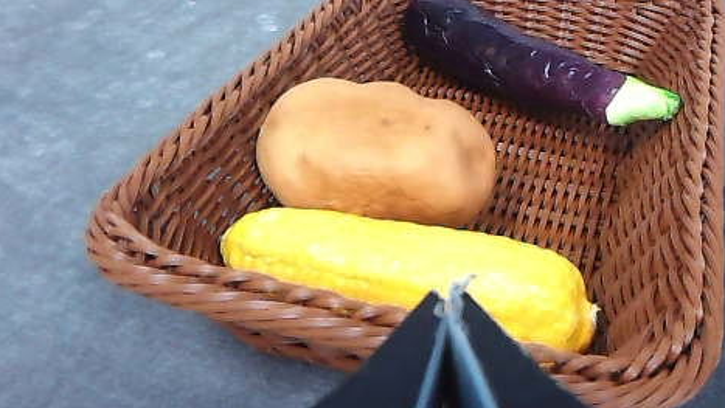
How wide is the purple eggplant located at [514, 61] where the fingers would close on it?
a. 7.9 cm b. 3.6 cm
b.
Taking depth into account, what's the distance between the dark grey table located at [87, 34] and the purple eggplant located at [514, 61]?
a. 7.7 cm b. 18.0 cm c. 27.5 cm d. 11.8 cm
c.
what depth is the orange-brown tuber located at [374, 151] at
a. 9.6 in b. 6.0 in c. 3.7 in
a.
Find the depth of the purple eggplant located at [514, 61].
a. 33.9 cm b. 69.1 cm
a.
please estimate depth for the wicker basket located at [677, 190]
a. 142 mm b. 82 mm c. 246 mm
c.
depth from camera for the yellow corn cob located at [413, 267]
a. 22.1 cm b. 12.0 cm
a.
